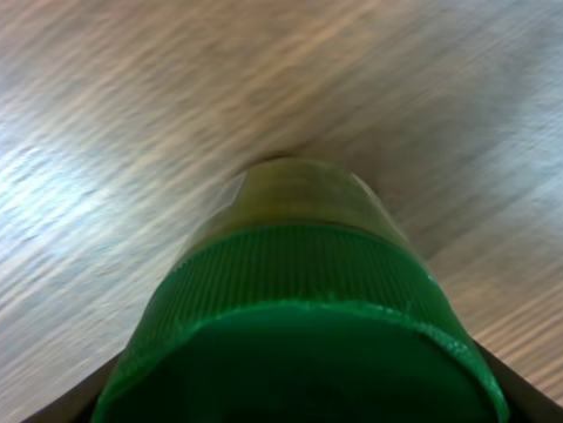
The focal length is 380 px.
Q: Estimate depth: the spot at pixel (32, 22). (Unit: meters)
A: 0.113 m
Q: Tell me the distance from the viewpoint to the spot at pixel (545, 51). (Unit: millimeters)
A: 124 mm
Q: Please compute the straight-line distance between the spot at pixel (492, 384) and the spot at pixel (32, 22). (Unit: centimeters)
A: 14.5 cm
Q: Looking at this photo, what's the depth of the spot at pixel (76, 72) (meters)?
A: 0.118 m
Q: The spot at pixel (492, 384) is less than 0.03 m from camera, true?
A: No
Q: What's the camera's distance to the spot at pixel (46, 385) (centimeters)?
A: 15.4 cm
